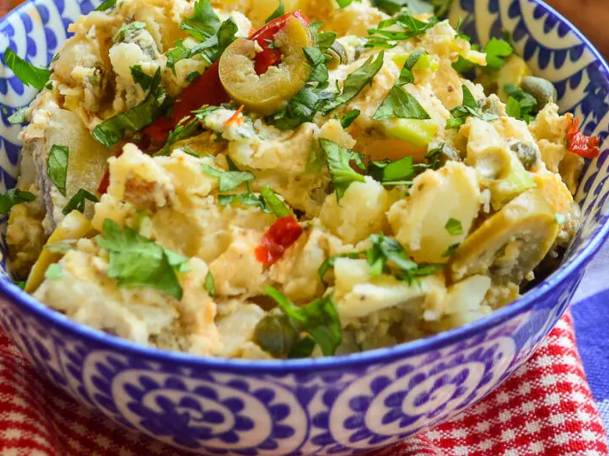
the green olive slice at column 508, row 241 width (real) (mm) ... 13
object length the diced red pepper at column 214, row 85 (mm) ... 43
true length of the green olive slice at column 508, row 241 (mm) ... 24
the chopped parsley garnish at column 141, row 260 maximum length (mm) ... 19
